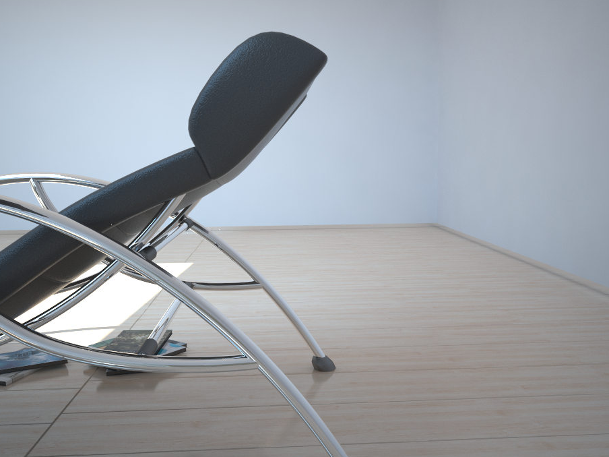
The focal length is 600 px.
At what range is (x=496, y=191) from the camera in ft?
14.8

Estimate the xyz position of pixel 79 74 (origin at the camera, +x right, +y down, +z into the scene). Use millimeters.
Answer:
(-2177, -1487, 5782)

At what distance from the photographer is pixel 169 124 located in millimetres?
5886

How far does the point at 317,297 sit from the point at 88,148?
374cm

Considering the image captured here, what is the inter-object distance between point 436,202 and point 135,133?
3.10 meters

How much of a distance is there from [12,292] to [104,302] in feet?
5.99

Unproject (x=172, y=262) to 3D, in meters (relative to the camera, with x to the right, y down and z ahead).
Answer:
(-0.92, 0.24, 4.16)

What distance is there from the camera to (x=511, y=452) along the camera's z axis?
1.43m

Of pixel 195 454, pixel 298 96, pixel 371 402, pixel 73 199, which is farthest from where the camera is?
pixel 73 199

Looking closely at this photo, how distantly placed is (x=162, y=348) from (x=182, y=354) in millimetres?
98

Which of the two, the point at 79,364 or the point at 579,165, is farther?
the point at 579,165

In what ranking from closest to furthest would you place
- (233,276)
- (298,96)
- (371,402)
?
(298,96), (371,402), (233,276)

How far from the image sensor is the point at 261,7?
19.1 feet

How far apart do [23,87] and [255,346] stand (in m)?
5.48

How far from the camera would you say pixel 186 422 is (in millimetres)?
1615

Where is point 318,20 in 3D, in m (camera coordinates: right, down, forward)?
(0.14, -2.04, 5.86)

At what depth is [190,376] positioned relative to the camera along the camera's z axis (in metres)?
1.96

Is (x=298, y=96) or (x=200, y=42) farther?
(x=200, y=42)

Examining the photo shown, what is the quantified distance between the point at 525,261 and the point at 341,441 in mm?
2905

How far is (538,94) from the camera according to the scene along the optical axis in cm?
377

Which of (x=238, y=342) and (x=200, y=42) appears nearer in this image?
(x=238, y=342)

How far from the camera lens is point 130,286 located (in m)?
3.37

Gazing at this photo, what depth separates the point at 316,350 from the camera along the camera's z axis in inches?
78.6
